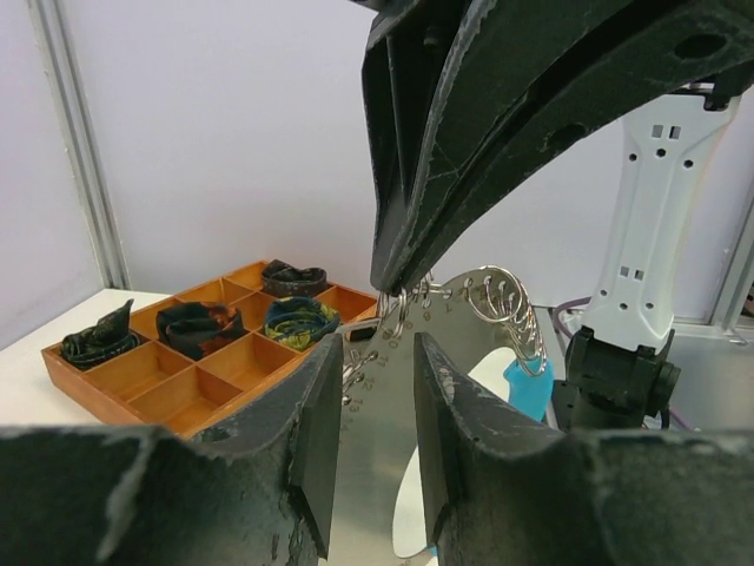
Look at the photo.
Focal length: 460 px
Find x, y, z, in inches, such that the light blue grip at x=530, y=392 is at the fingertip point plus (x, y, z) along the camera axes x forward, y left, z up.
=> (1.9, -2.6, -1.1)
